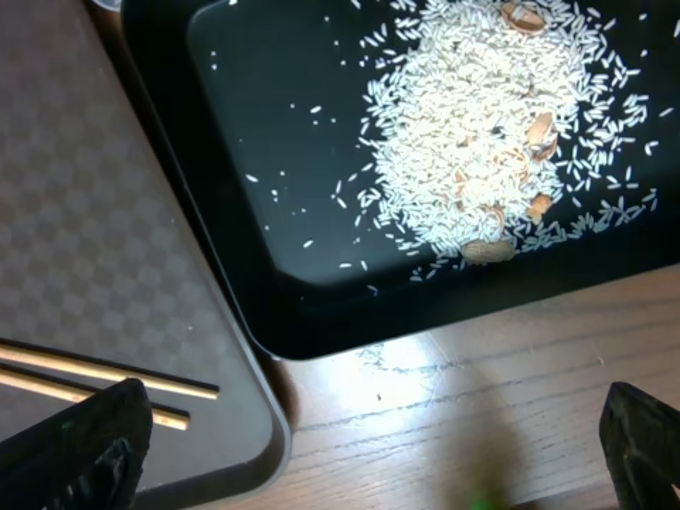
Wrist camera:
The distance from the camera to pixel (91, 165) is 25.7cm.
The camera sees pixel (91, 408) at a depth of 8.1cm.
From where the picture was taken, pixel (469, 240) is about 24.6cm away.
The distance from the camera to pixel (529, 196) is 23.5cm.
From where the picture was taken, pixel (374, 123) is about 23.4cm away.
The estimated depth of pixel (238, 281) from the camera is 23.9cm.
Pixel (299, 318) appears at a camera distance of 26.8cm.
